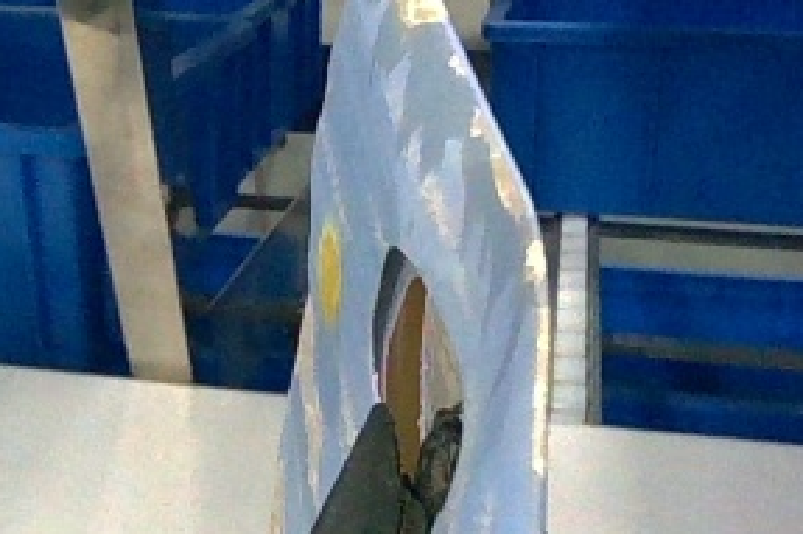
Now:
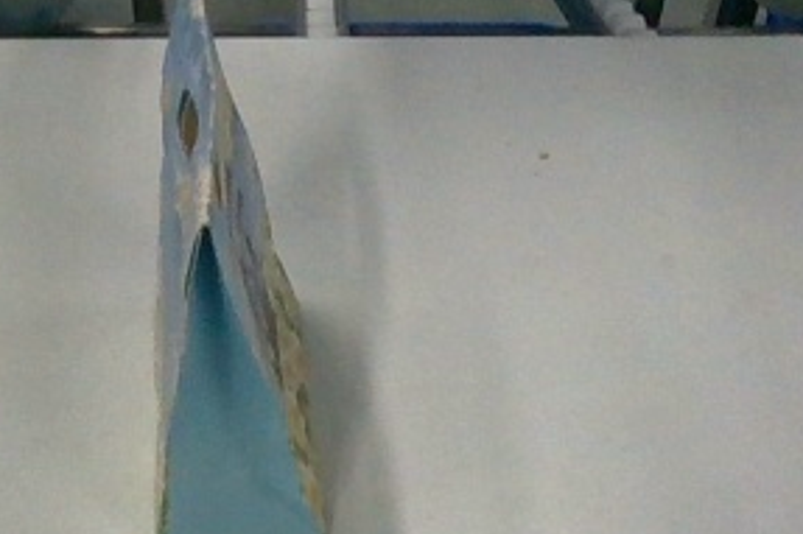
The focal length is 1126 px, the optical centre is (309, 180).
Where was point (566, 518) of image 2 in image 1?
out of view
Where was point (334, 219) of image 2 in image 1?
out of view
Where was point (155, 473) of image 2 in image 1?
out of view
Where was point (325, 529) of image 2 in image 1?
out of view
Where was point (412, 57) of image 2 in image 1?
[664, 460]
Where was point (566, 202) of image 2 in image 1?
out of view
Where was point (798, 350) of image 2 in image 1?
out of view
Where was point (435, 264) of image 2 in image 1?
out of view
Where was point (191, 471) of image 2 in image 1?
out of view
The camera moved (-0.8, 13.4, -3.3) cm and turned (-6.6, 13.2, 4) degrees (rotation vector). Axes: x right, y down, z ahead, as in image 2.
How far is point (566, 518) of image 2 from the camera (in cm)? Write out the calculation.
Match in image 1: out of view, so can't triangulate
Depth ≈ 39.5 cm
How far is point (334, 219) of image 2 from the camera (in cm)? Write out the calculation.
Match in image 1: out of view, so can't triangulate
Depth ≈ 52.3 cm
